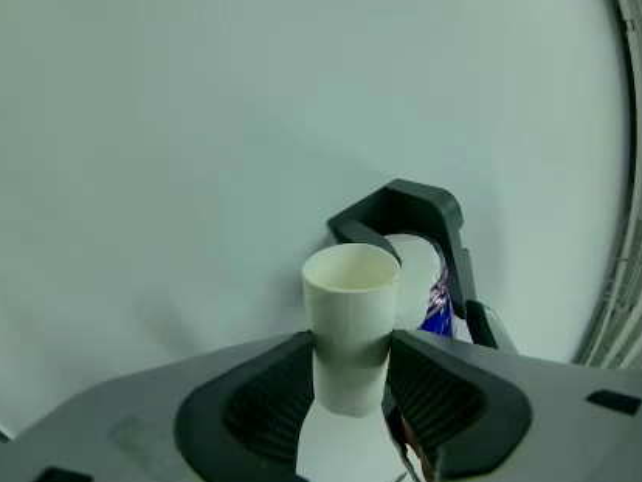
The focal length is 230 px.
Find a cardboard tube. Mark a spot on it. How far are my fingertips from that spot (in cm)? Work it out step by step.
Where the fingertips would meet: pixel (362, 327), depth ≈ 11.0 cm
Cardboard tube: pixel (348, 282), depth ≈ 9.9 cm
Forward = object depth − fingertip depth = 9.9 − 11.0 = -1.1 cm
Right of the fingertips ≈ -0.7 cm
Down from the fingertips ≈ -2.6 cm
Distance = √(forward² + right² + down²) = √((-1.1)² + (-0.7)² + (-2.6)²) = 2.9 cm
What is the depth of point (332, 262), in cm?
9.9
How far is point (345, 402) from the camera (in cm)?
10.0
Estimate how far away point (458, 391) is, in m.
0.056
